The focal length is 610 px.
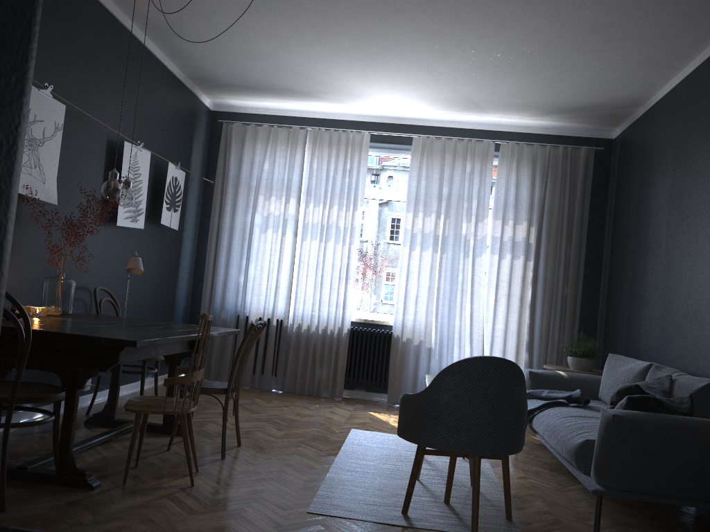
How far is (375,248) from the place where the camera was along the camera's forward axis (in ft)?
22.1

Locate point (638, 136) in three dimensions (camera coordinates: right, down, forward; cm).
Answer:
(258, -126, 558)

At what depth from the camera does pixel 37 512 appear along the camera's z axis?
2.52 m

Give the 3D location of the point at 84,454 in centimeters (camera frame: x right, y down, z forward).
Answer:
(-150, 99, 340)

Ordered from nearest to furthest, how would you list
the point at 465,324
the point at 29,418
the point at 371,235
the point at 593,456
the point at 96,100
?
the point at 593,456 < the point at 29,418 < the point at 96,100 < the point at 465,324 < the point at 371,235

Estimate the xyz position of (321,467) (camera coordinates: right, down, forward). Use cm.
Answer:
(-20, 114, 364)

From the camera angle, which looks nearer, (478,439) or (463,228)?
(478,439)

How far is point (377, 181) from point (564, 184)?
195 cm

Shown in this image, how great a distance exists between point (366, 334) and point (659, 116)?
334 centimetres

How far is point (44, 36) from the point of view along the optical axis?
3815mm

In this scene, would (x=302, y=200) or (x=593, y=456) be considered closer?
(x=593, y=456)

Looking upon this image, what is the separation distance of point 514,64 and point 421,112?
1.53m

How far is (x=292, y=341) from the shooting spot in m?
6.33

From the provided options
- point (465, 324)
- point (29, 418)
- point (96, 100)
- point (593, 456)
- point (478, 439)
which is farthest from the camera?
point (465, 324)

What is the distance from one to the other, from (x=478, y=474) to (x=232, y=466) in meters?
1.43

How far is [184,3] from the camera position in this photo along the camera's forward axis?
173 inches

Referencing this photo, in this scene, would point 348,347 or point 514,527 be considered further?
point 348,347

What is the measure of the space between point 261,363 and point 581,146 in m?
3.94

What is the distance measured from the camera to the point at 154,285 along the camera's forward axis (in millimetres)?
5771

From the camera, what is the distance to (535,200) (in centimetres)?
617

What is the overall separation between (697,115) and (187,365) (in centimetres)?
526

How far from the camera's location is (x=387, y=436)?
4696 mm

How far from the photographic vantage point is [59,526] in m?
2.41
